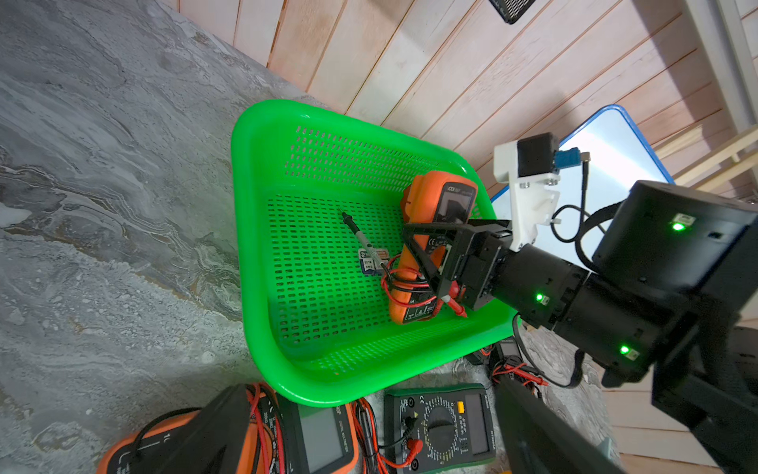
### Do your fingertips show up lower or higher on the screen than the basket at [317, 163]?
lower

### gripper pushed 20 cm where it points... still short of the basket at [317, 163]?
yes

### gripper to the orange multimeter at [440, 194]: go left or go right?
right

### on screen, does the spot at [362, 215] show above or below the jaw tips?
above

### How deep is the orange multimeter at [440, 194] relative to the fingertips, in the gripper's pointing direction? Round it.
about 23 cm

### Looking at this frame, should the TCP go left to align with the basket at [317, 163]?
yes

